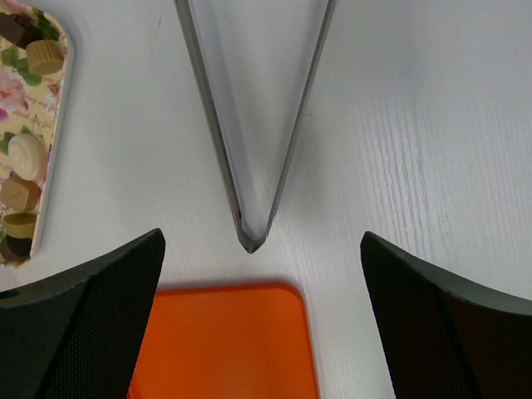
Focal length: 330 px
Current distance from fingertips to the orange lid (m)?
Answer:
0.171 metres
if the hand moves 0.038 metres straight ahead, does it still fall short of the tan chocolate at pixel column 19, row 193
Return a boolean.
Answer:
true
Is 0.5 metres more than the distance from the fingertips to the tray at pixel column 32, row 99? Return a boolean.
Answer:
true
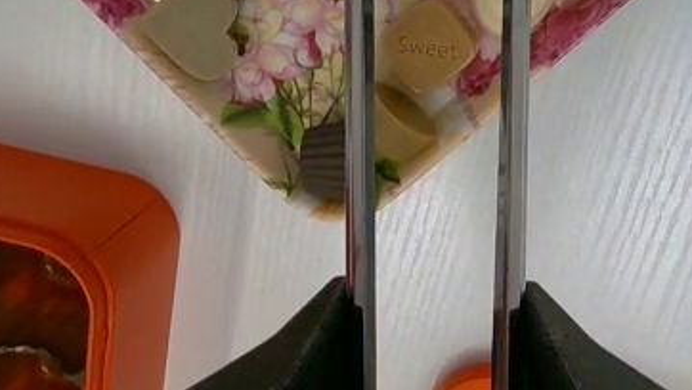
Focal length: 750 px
Current distance from fingertips to the tan chocolate at pixel column 431, row 43 (m)?
Answer:
0.099 metres
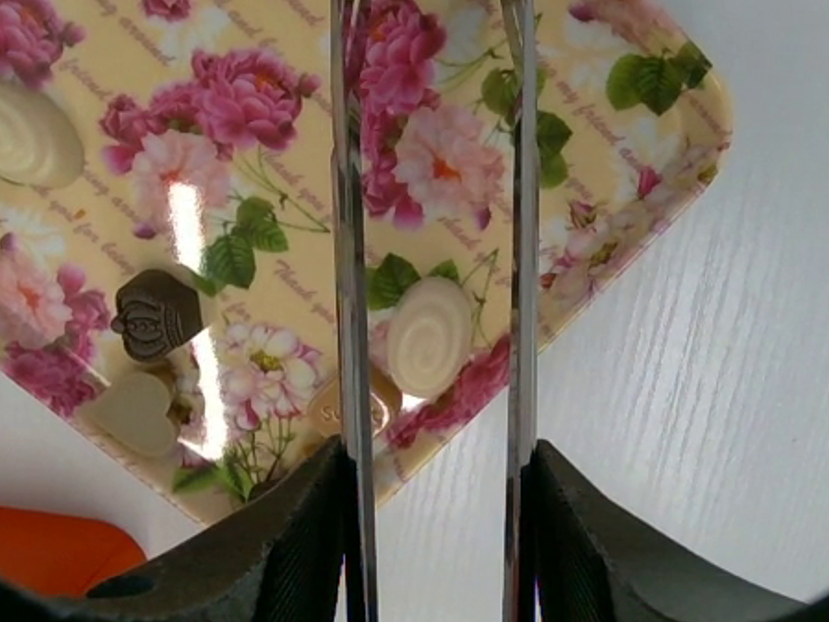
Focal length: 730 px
Current distance from fingertips to the pale heart at pixel column 130, row 410 (m)?
Answer:
0.132 metres
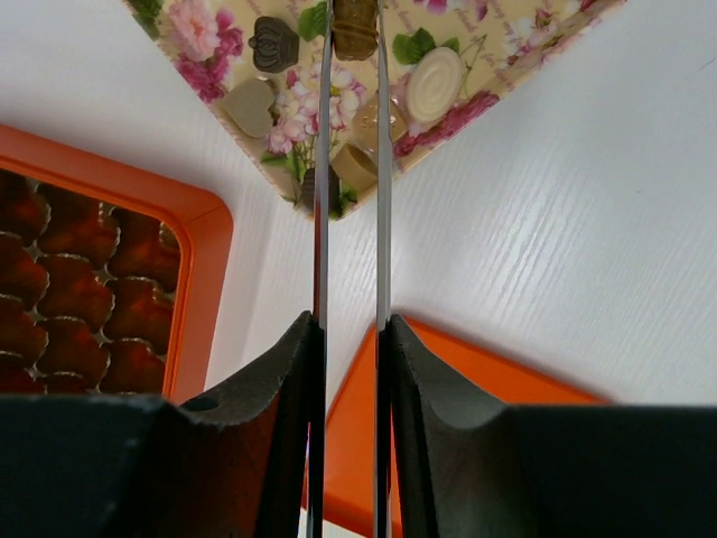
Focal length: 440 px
Current distance from fingertips to the chocolate at pixel column 275, row 42 (m)?
Answer:
0.153 metres
